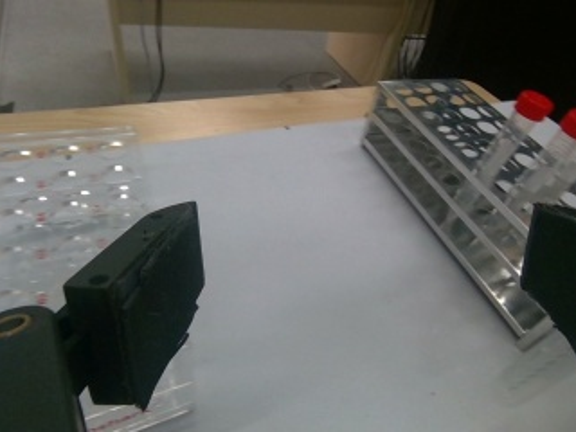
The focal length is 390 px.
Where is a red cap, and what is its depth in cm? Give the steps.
Location: (533, 103)
Endpoints: (519, 99), (548, 113)
Span in the image = sqrt((548 - 519)^2 + (113 - 99)^2) = 32 px
Actual span ≈ 2.0 cm
Distance from the camera = focal length * actual span / span in the image = 390 * 2.0 / 32 = 24.4 cm
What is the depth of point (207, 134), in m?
0.41
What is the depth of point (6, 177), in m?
0.20
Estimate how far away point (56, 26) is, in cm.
190.9
